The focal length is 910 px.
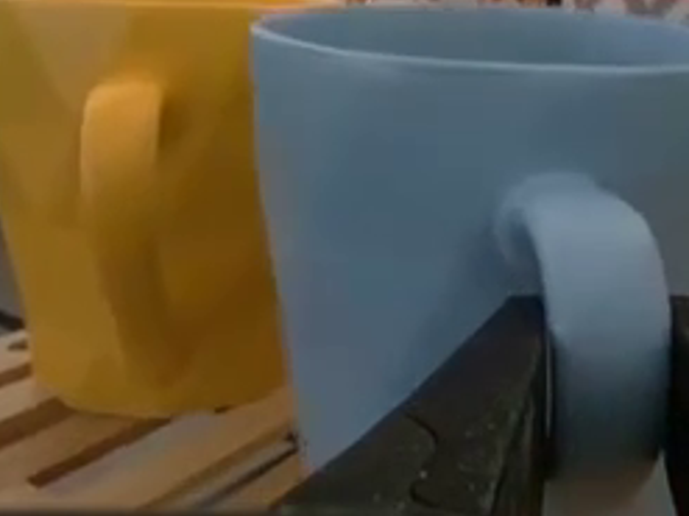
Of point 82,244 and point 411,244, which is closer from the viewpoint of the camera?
point 411,244

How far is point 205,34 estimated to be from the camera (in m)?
0.195

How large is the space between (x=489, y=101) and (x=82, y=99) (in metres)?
0.114

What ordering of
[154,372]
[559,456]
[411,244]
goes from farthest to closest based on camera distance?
[154,372] → [411,244] → [559,456]

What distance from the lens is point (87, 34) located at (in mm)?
192

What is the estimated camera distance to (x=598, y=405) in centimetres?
9.1

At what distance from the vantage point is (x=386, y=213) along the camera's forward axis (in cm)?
11.5

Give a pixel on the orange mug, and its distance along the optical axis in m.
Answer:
(112, 196), 0.179 m

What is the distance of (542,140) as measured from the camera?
10.6 centimetres

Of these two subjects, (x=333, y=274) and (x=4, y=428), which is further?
(x=4, y=428)

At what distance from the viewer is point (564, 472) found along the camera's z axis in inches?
3.71

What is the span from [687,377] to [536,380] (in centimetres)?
1.6

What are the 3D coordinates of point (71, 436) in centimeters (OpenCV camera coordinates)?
(-6.0, 4.0, 22.5)

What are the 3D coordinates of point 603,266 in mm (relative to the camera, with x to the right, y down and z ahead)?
(28, 1, 94)

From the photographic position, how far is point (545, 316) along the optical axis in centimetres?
9.6

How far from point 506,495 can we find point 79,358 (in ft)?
0.583

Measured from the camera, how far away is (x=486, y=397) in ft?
0.254

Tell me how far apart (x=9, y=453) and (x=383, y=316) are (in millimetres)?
129
